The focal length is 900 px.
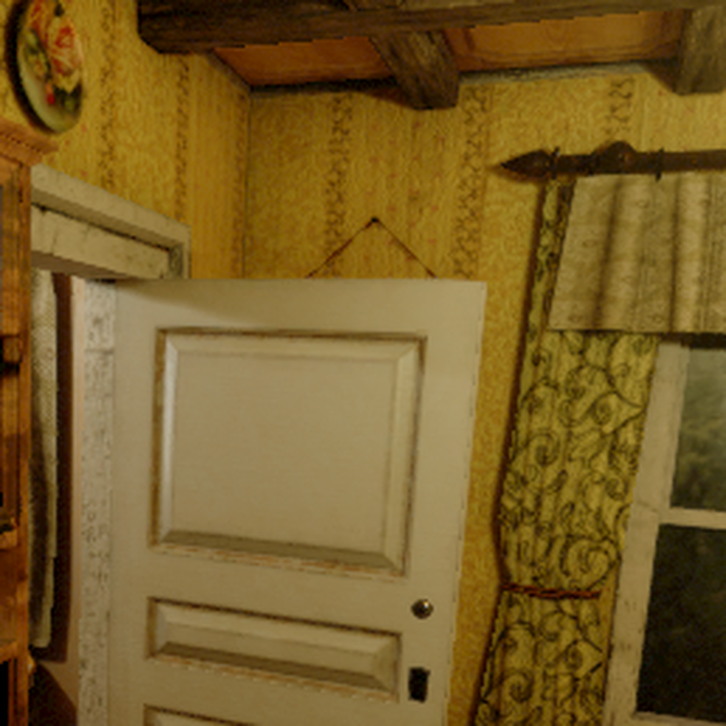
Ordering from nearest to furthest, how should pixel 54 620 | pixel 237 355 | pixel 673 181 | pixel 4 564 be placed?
pixel 4 564
pixel 237 355
pixel 673 181
pixel 54 620

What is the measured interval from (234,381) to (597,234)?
129 cm

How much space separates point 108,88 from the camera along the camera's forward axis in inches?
104

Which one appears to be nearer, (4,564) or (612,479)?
(4,564)

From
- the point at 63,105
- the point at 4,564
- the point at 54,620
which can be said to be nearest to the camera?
the point at 4,564

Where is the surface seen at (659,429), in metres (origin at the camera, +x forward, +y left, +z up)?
(3.21, -1.00, -0.25)

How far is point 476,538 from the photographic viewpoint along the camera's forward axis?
3353 millimetres

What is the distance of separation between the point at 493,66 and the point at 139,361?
160cm

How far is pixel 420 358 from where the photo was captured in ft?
8.46

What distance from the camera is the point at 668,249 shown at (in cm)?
309

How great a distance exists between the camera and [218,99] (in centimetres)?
337

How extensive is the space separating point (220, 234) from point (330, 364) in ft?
3.35

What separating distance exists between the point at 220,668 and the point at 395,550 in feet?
2.26

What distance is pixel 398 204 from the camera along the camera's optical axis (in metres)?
3.49

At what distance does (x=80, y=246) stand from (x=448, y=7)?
1.13m

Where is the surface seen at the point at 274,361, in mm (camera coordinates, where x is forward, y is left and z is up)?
(2670, 267, -11)

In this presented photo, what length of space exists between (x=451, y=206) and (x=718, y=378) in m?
1.10

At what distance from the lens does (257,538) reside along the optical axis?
2.66 meters

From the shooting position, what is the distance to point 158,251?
2881 mm

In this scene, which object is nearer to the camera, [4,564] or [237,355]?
[4,564]

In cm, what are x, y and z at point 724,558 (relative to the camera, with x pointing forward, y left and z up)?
(323, -125, -71)

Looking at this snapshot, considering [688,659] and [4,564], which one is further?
[688,659]

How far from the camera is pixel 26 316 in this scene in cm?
152
